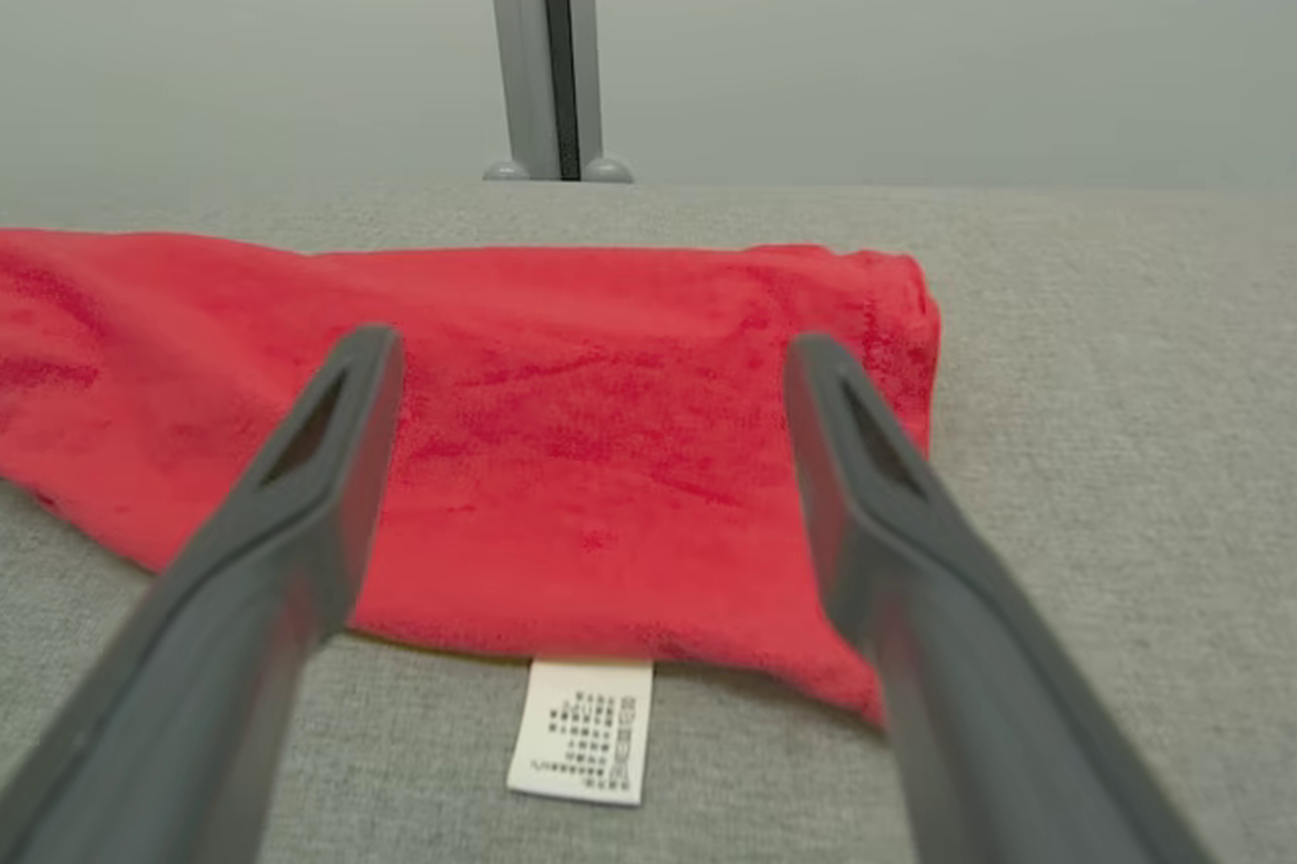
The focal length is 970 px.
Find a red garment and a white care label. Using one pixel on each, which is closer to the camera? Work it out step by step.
Red garment: at (103, 354), depth ≈ 25.9 cm
White care label: at (578, 756), depth ≈ 18.5 cm
Comparison: 18.5 < 25.9
Closer: white care label
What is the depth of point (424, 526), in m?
0.231
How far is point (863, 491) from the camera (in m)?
0.084
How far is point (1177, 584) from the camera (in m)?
0.215
